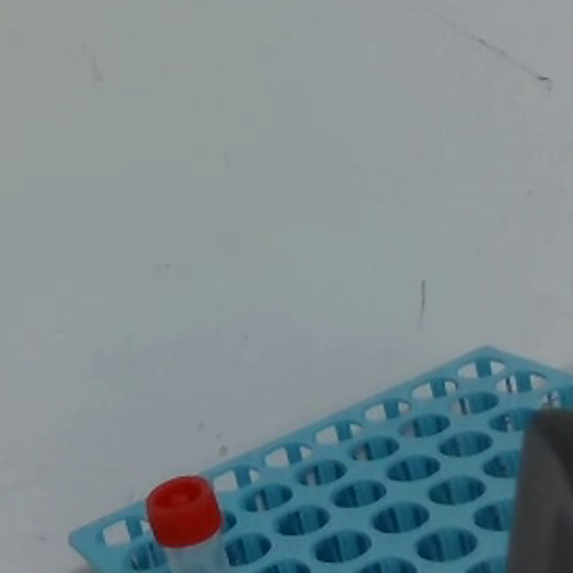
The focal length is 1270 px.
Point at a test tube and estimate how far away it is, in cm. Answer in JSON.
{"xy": [181, 506], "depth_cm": 53.1}
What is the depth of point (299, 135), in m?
0.716
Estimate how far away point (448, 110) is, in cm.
75.4
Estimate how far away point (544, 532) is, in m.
0.106
